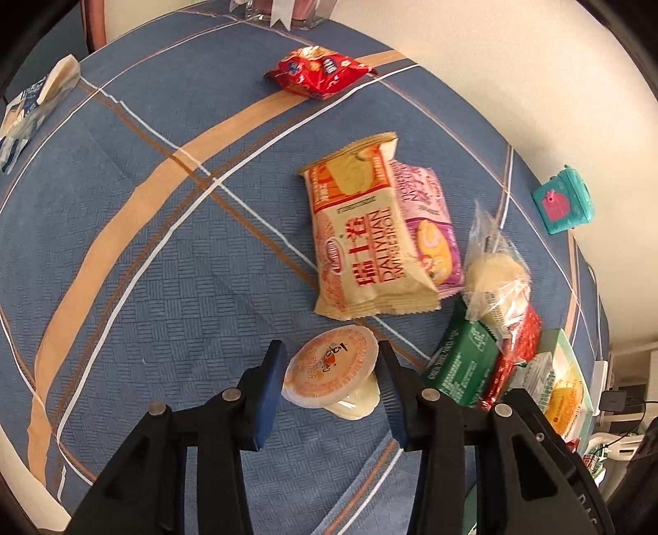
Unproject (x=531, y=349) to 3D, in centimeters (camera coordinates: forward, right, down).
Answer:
(18.2, 20.1, 6.5)

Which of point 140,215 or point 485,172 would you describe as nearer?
point 140,215

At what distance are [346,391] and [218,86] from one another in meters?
0.248

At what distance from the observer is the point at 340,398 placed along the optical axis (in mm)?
88

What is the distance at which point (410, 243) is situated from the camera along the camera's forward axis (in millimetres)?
112

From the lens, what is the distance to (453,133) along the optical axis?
0.225 metres

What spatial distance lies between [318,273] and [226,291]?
5.2 centimetres

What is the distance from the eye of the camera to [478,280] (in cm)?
13.9

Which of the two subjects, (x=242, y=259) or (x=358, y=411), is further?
(x=242, y=259)

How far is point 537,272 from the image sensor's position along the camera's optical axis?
0.218 meters

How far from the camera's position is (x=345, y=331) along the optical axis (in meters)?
0.116

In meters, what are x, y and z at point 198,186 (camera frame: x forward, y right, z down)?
(0.136, -0.082, -0.061)

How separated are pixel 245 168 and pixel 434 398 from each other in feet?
0.534

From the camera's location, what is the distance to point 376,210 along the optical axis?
11.5cm

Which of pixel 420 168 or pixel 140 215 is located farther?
pixel 420 168

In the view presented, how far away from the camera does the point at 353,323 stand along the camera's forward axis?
147 mm

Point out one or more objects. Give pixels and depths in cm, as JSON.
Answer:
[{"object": "swiss roll pack", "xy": [366, 247], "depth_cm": 11.5}, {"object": "jelly cup", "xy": [334, 379], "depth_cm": 9.6}, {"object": "small red bag", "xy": [319, 76], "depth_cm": 14.7}]

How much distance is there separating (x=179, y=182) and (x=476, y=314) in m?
0.207
